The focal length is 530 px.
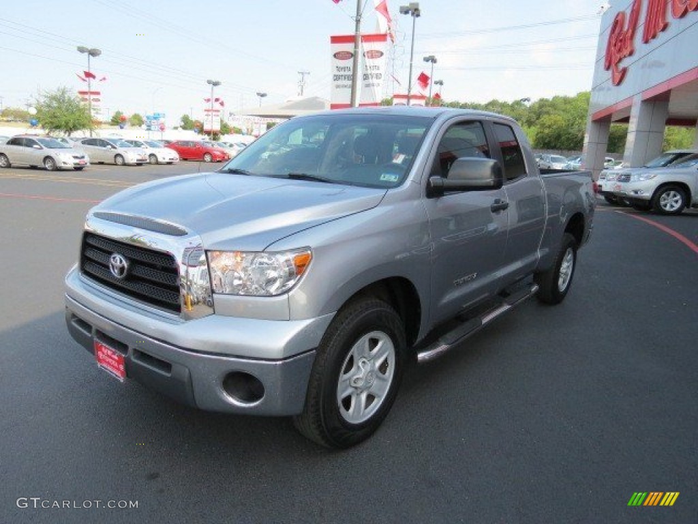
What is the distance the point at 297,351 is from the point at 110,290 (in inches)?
46.3

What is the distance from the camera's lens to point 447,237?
3.24 m

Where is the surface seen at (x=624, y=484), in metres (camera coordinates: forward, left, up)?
(2.66, -1.39, -1.13)

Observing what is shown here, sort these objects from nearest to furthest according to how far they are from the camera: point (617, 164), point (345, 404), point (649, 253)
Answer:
point (345, 404) → point (649, 253) → point (617, 164)

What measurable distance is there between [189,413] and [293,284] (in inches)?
54.4

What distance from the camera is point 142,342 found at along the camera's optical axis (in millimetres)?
2492

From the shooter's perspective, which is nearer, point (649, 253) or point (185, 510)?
point (185, 510)

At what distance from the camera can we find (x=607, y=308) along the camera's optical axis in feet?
18.2

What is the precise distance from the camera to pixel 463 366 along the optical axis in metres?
4.02

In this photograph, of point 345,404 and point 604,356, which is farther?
point 604,356

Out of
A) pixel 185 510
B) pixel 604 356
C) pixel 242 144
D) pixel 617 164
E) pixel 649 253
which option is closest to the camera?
pixel 185 510

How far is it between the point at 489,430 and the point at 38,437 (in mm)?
2568

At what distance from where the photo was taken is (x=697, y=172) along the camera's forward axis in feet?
44.0

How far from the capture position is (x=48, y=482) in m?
2.55

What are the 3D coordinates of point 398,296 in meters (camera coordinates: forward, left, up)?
(3.15, -0.30, -0.21)

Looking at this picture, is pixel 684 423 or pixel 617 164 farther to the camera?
pixel 617 164

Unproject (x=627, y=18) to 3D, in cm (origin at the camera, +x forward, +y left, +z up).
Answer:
(2259, -1198, 1045)

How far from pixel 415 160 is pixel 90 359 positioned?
9.02 ft

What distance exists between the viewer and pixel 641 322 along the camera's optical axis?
5.14 m

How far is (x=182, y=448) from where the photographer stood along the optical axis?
9.39 ft

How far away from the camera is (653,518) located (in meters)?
2.43

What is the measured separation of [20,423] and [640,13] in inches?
970

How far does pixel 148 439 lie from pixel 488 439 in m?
1.93
